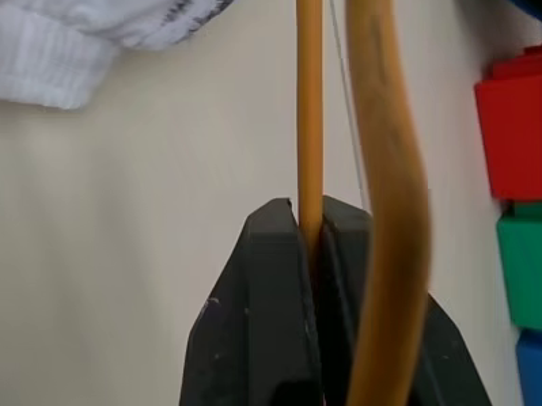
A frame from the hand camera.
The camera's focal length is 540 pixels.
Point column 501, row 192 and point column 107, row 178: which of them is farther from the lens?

point column 501, row 192

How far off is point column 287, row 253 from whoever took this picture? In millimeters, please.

72

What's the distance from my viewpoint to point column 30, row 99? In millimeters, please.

145

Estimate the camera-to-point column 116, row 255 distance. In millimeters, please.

173

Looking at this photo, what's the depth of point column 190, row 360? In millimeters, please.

63

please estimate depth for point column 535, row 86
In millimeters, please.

405

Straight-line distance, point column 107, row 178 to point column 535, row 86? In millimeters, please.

354

